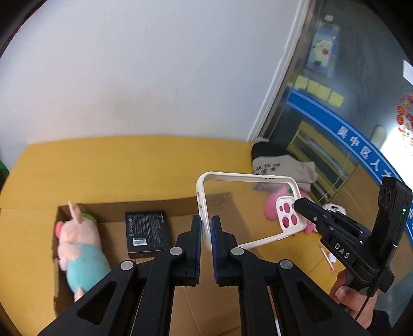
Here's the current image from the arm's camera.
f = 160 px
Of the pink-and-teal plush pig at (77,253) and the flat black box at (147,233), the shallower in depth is the pink-and-teal plush pig.
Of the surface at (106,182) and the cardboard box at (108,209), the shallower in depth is the cardboard box at (108,209).
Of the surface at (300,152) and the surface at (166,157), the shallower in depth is the surface at (166,157).
